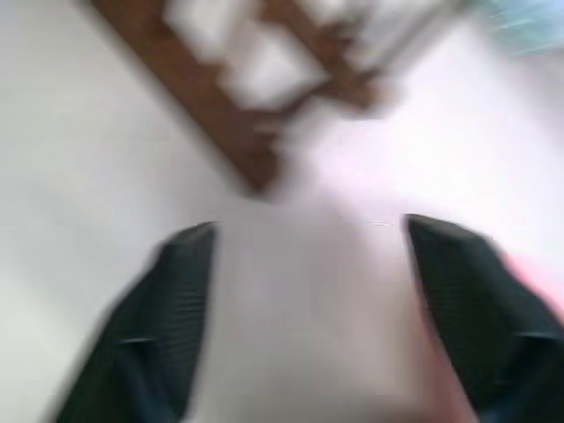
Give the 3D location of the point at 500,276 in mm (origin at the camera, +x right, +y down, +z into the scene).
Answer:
(43, 13, 67)

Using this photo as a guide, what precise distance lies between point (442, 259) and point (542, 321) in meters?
0.024

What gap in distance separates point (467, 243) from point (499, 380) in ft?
0.087

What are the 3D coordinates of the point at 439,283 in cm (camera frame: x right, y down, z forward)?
(3.9, 1.7, 8.3)

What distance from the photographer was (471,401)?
0.070 meters

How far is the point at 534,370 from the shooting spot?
60 millimetres

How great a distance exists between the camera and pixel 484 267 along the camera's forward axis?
2.71 inches

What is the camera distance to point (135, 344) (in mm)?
60

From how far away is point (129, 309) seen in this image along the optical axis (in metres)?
0.066

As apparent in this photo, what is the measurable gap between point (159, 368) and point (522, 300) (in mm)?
67

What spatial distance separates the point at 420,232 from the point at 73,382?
0.084 metres

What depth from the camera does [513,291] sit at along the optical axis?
64 mm

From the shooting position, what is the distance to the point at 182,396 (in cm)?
6.8

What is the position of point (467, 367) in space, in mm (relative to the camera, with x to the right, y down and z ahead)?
(40, 32, 72)

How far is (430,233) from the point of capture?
8.8 centimetres

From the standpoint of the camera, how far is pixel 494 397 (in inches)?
2.56
